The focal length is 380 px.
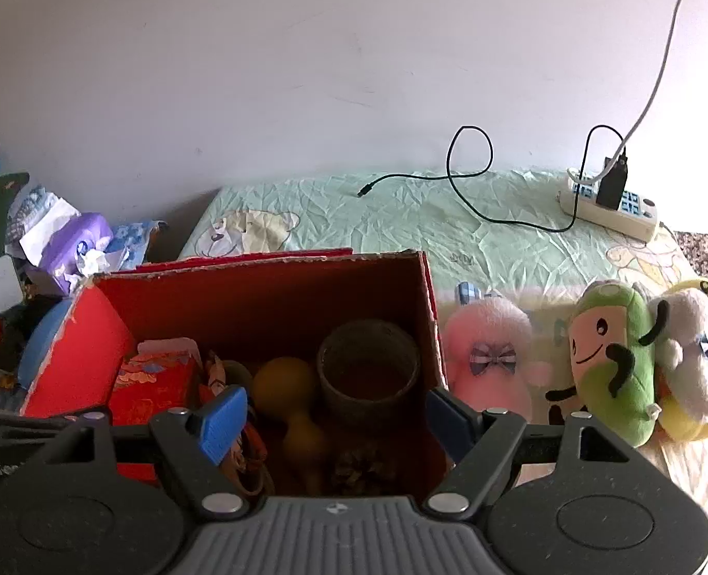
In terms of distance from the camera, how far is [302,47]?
50.2 centimetres

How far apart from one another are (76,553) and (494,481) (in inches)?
2.82

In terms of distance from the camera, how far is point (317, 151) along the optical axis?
62.4cm

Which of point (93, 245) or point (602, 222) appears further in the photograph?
point (93, 245)

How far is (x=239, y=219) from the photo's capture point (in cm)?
57.4

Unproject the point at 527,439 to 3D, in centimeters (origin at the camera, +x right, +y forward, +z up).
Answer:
(4.3, 8.3, -3.7)

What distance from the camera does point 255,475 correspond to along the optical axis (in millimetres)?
246

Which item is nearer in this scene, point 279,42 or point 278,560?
point 278,560

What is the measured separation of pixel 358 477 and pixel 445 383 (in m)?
0.10

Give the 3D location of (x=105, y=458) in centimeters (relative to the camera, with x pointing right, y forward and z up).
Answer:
(-5.1, 6.2, -3.5)

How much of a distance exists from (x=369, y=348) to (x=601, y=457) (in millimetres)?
274

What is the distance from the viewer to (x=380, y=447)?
0.28 m

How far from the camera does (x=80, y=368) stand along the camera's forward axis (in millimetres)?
268

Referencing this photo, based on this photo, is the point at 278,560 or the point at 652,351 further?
the point at 652,351

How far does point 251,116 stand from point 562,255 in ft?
1.70

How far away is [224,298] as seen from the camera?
311 mm

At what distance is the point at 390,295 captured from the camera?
306mm

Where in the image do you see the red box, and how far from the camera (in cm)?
(262, 293), 30.7 cm
